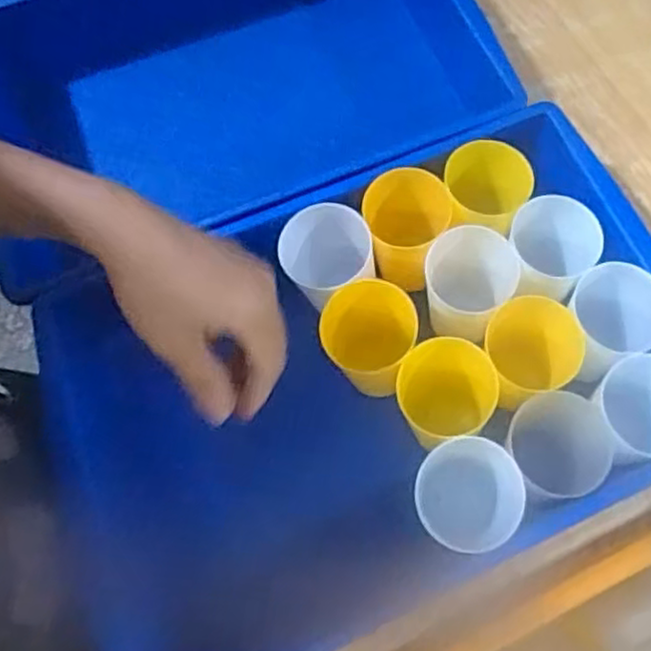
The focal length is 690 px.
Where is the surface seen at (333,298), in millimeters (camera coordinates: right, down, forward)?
(7, -24, 466)

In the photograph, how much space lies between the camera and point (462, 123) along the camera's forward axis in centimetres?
51.5

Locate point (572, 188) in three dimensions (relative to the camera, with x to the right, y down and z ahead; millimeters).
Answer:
(178, -102, 469)

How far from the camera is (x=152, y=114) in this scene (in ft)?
2.107

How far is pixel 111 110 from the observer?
0.651 meters

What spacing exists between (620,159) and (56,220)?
490 mm

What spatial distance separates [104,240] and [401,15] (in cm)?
44.4

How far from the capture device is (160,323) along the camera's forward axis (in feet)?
1.227

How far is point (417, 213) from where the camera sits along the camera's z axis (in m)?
0.534

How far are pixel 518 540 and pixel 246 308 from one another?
0.690ft

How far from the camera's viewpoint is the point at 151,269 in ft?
1.174

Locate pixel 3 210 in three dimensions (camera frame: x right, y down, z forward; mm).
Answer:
(-159, -63, 365)

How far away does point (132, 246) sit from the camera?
13.95 inches

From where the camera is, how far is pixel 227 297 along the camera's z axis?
368 mm

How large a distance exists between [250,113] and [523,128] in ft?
0.876

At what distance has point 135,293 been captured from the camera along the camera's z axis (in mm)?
364
